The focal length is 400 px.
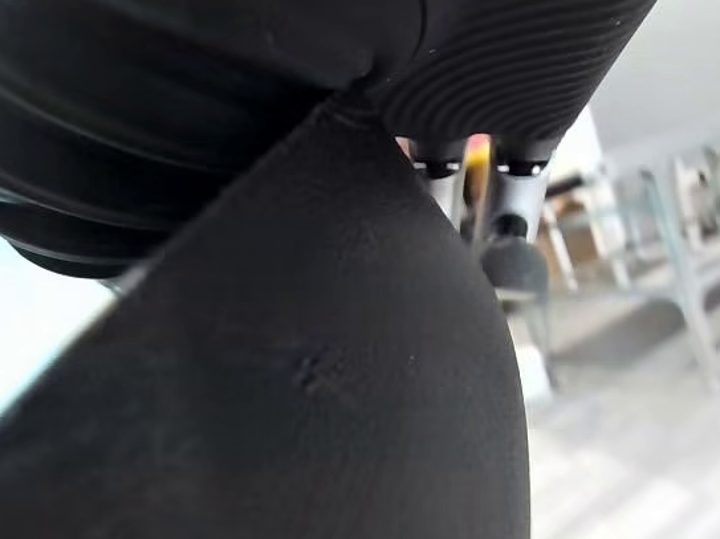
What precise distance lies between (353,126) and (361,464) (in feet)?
0.18

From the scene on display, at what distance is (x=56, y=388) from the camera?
47mm

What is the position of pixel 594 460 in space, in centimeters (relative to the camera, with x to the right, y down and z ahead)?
(53.7, 43.7, 87.5)

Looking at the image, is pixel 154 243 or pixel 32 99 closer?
pixel 32 99

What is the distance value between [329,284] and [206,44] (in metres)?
0.04

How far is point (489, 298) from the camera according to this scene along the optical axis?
91 mm

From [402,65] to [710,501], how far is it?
96.6 centimetres

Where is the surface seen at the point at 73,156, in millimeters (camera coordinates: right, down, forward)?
(-49, -19, 71)

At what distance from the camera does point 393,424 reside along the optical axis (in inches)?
2.40

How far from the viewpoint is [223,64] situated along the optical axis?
6.9 centimetres

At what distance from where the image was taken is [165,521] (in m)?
0.06

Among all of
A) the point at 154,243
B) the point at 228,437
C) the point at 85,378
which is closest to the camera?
the point at 85,378

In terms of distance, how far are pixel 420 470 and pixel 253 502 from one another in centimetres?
3.0

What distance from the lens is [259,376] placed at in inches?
2.25

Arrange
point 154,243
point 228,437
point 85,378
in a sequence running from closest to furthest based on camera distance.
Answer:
point 85,378 < point 228,437 < point 154,243

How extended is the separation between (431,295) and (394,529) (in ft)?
0.13

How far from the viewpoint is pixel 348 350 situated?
6.1cm

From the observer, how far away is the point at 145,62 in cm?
6.8

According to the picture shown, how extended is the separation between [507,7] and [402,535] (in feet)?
0.31

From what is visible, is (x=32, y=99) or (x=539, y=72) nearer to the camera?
(x=32, y=99)

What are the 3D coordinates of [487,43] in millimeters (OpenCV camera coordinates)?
(25, -44, 82)

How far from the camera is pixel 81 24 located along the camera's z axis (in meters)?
0.06

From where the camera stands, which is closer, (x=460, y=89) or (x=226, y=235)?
(x=226, y=235)
